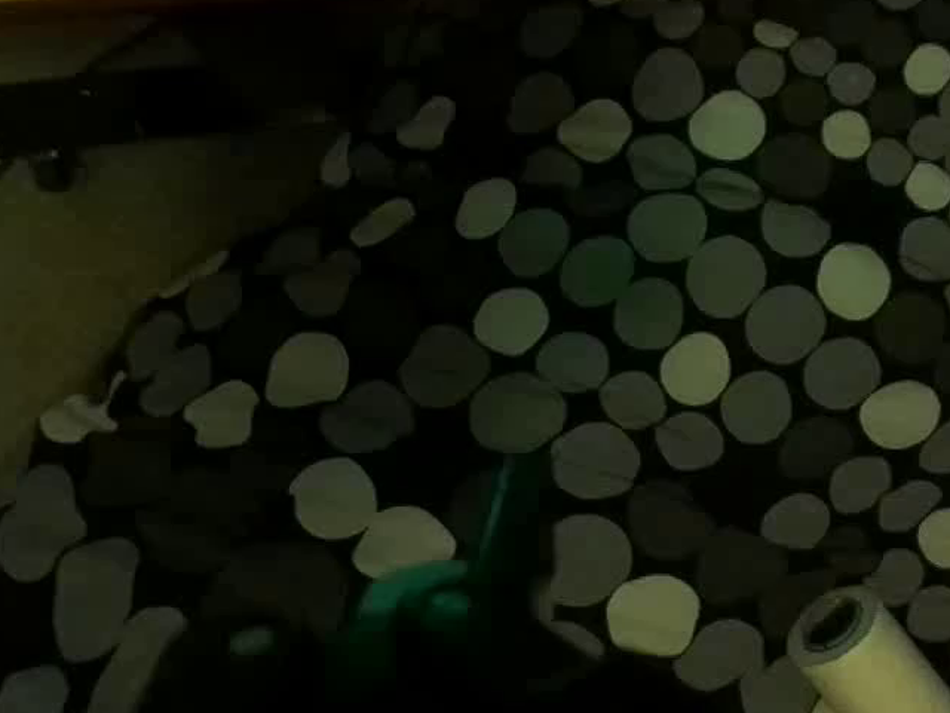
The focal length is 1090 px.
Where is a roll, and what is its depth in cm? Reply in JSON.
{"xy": [880, 688], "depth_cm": 62.0}
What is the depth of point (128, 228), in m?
1.273
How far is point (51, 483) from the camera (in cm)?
59.3
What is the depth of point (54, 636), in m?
0.580
